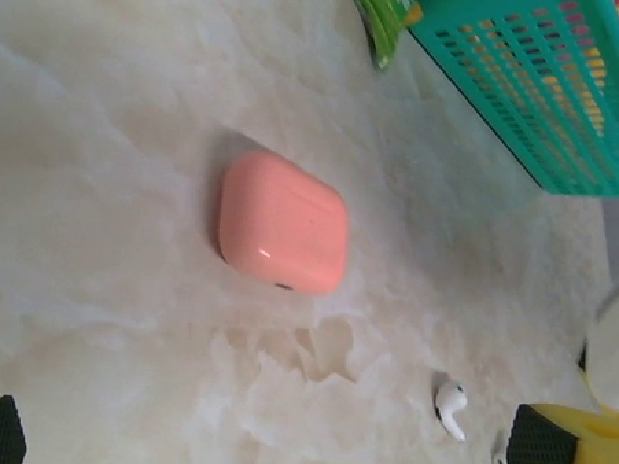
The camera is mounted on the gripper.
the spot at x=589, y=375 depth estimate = 20 cm.
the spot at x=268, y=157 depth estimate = 19 cm.
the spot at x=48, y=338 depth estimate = 13 cm.
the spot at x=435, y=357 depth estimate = 30 cm.
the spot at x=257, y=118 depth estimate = 21 cm.
